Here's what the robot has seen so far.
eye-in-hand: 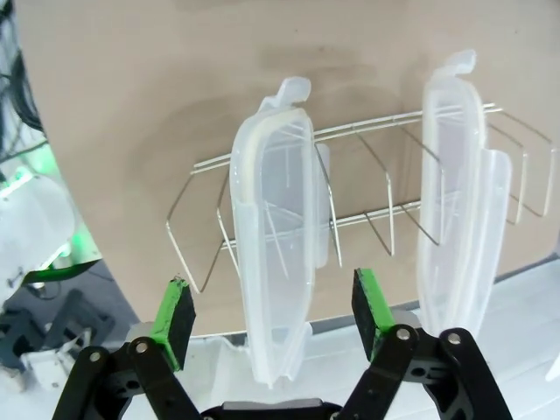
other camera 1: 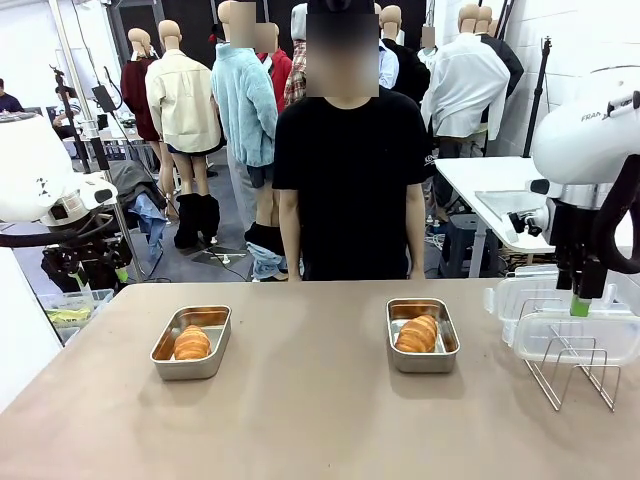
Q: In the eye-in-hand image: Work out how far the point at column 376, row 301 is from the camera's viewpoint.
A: about 11 centimetres
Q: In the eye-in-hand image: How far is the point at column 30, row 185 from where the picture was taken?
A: about 41 centimetres
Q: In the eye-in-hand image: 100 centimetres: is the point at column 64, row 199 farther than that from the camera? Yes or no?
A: no
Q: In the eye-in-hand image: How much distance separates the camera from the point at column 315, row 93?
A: about 26 centimetres
